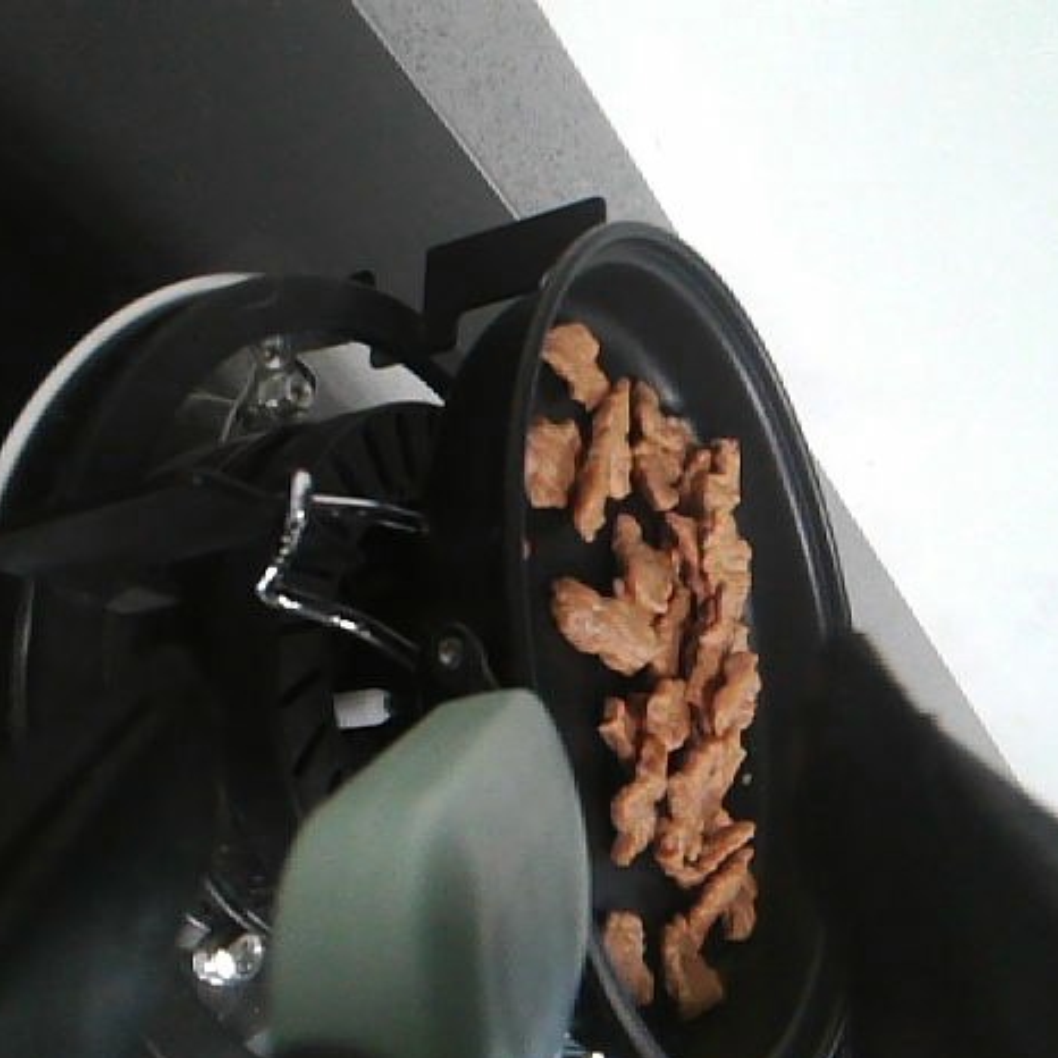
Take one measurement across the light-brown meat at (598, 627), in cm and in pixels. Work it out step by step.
Actual span ≈ 1.3 cm
Endpoints: (584, 653), (615, 599)
Apparent span = √((615 − 584)² + (653 − 599)²) = 62 px
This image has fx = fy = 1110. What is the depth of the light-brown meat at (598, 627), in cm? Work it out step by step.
Distance = focal length × actual span ÷ apparent span = 1110 × 1.3 ÷ 62 = 23.3 cm
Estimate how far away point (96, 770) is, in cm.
8.4
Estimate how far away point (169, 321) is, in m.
0.207
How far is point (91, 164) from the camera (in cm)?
21.8
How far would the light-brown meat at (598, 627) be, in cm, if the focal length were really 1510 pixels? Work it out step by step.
Distance = focal length × actual span ÷ apparent span = 1510 × 1.3 ÷ 62 = 31.7 cm
